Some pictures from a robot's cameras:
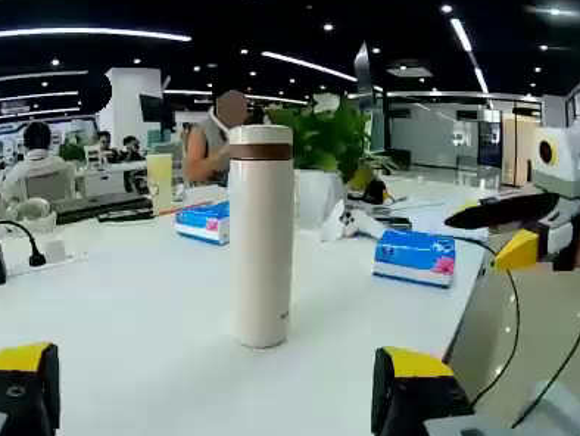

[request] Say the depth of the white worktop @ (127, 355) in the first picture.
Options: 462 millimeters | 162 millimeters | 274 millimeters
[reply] 274 millimeters
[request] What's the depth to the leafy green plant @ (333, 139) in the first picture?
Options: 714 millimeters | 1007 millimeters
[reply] 714 millimeters
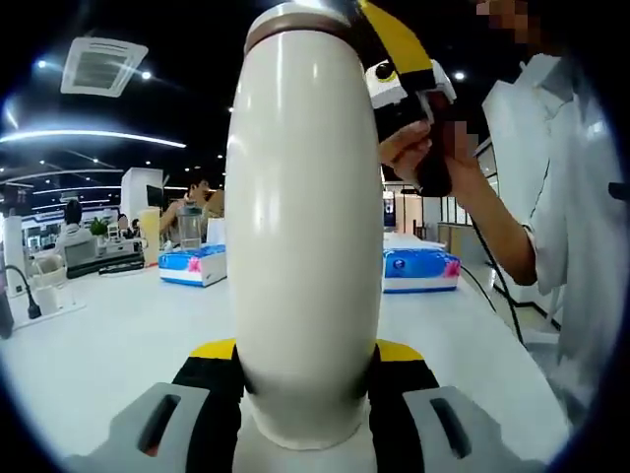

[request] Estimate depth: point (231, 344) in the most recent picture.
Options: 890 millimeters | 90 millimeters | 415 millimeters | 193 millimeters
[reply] 90 millimeters
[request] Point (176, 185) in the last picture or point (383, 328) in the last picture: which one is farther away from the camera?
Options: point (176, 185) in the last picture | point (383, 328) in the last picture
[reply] point (176, 185) in the last picture
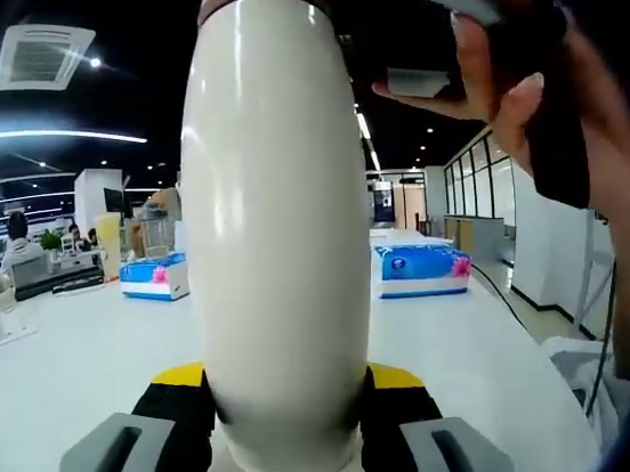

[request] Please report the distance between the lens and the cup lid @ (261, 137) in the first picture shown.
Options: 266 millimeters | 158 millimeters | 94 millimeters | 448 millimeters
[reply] 266 millimeters
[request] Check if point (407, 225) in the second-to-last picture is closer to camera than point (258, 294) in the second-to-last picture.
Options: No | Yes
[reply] No
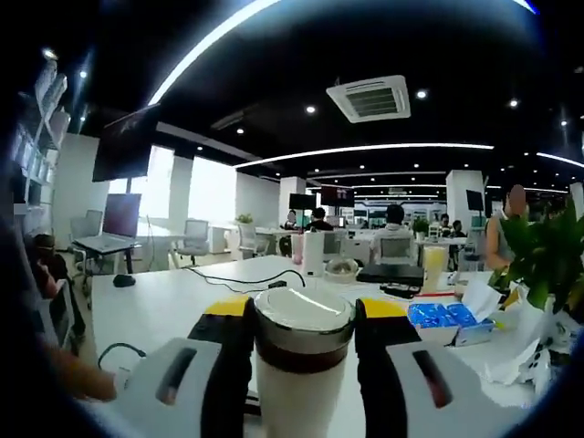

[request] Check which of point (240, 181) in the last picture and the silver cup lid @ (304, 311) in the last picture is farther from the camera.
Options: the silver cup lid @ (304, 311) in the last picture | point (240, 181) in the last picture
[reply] point (240, 181) in the last picture
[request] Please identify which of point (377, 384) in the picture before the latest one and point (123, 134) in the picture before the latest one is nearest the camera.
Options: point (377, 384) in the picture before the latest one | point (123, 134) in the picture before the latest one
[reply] point (377, 384) in the picture before the latest one
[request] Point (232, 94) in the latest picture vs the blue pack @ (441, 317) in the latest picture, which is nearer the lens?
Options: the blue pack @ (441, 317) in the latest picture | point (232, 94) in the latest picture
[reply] the blue pack @ (441, 317) in the latest picture
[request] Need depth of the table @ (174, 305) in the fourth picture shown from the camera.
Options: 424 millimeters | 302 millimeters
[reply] 424 millimeters
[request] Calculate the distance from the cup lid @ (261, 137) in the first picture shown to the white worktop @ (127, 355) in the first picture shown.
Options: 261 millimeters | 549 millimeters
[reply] 261 millimeters
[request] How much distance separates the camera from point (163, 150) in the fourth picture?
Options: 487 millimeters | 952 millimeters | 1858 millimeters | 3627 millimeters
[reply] 3627 millimeters
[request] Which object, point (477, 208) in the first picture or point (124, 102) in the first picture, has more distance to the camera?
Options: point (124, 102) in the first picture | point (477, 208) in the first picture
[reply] point (124, 102) in the first picture
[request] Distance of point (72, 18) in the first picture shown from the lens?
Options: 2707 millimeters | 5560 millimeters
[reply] 2707 millimeters
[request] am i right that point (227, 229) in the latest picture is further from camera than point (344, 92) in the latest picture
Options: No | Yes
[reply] Yes
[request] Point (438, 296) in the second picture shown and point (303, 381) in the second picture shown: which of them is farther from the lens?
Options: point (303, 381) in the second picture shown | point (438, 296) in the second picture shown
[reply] point (438, 296) in the second picture shown
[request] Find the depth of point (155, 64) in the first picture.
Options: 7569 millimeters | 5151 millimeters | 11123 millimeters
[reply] 5151 millimeters
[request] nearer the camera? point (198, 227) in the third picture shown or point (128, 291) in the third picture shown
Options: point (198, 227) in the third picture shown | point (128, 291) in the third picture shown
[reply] point (198, 227) in the third picture shown
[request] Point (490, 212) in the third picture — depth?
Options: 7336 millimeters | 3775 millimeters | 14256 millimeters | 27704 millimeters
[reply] 3775 millimeters
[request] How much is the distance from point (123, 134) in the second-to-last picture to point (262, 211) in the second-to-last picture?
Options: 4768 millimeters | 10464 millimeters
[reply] 4768 millimeters
